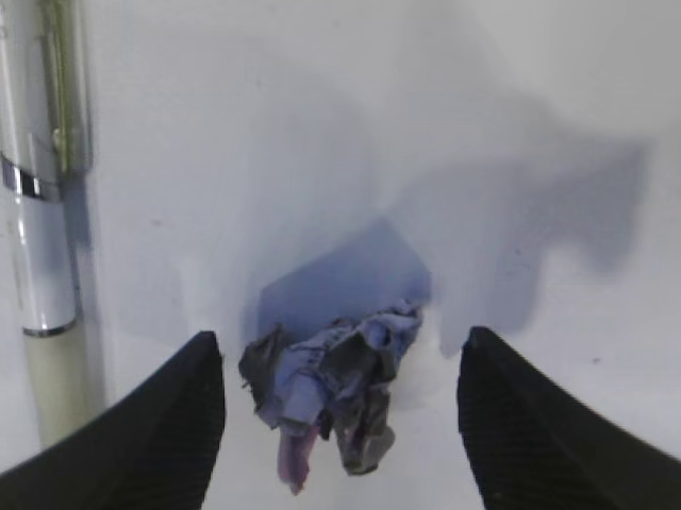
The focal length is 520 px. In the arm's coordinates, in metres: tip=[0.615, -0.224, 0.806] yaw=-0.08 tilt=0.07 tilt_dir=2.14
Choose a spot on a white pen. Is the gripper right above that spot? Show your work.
White pen: at (38, 122)
Going straight down, the gripper lands at: (337, 343)
Gap right in the image ~ -0.064 m
Gap up in the image ~ 0.048 m
Image right, in the arm's axes = (cos(yaw), sin(yaw)) = (cos(-0.08), sin(-0.08)) = (0.997, -0.080)
Image up, in the arm's axes = (-sin(yaw), cos(yaw)) = (0.080, 0.997)
Move = gap right * image right + gap up * image up = -0.064 * (0.997, -0.080) + 0.048 * (0.080, 0.997) = (-0.060, 0.053) m
Target = tip + move = (0.615, -0.224) + (-0.060, 0.053) = (0.555, -0.171) m
Distance to move = sqrt((-0.060)**2 + 0.053**2) = 0.080 m
Lined up (within 0.02 m)? 0.080 >= 0.02, so no
